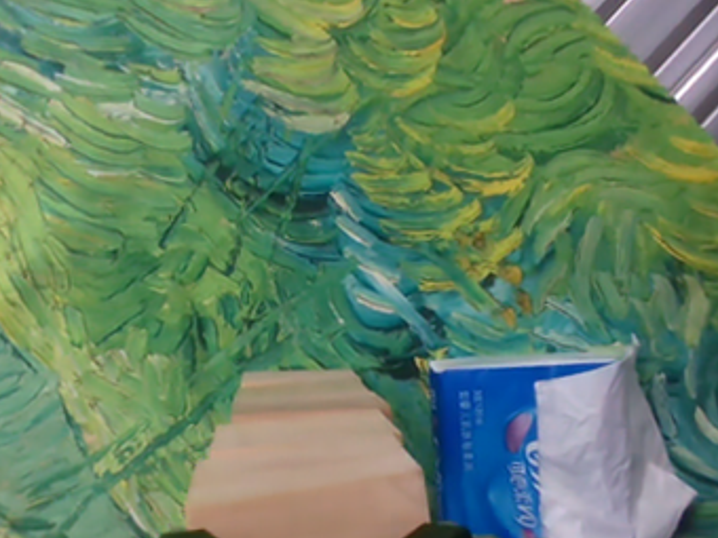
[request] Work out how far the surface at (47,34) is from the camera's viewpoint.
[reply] 51.6 cm
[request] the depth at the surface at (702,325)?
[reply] 55.2 cm
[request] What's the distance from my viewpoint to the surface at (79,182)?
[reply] 51.6 cm
